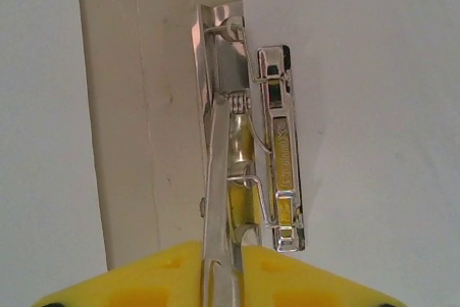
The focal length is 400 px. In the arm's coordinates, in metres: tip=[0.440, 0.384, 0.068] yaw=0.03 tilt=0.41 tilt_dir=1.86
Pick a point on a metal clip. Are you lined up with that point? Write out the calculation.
Metal clip: pixel (241, 137)
Going straight down, the gripper lands at: (222, 264)
Error right in the picture ≈ 0.001 m
Error up in the picture ≈ 0.026 m
Picture right, in the arm's axes = (cos(yaw), sin(yaw)) = (cos(0.03), sin(0.03)) = (1.000, 0.030)
Picture up, in the arm's axes = (-sin(yaw), cos(yaw)) = (-0.030, 1.000)
Move = error right * picture right + error up * picture up = 0.001 * (1.000, 0.030) + 0.026 * (-0.030, 1.000) = (0.000, 0.026) m
Target = tip + move = (0.440, 0.384) + (0.000, 0.026) = (0.440, 0.410) m
Distance to move = sqrt(0.000^2 + 0.026^2) = 0.026 m
Lined up (within 0.02 m)? 0.026 >= 0.02, so no
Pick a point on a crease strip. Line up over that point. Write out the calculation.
Crease strip: pixel (129, 14)
Going straight down, the gripper lands at: (222, 264)
Error right in the picture ≈ -0.038 m
Error up in the picture ≈ 0.067 m
Picture right, in the arm's axes = (cos(yaw), sin(yaw)) = (cos(0.03), sin(0.03)) = (1.000, 0.030)
Picture up, in the arm's axes = (-sin(yaw), cos(yaw)) = (-0.030, 1.000)
Move = error right * picture right + error up * picture up = -0.038 * (1.000, 0.030) + 0.067 * (-0.030, 1.000) = (-0.040, 0.066) m
Target = tip + move = (0.440, 0.384) + (-0.040, 0.066) = (0.400, 0.450) m
Distance to move = sqrt((-0.040)^2 + 0.066^2) = 0.077 m
Lined up to begin with (within 0.02 m)? 0.077 >= 0.02, so no
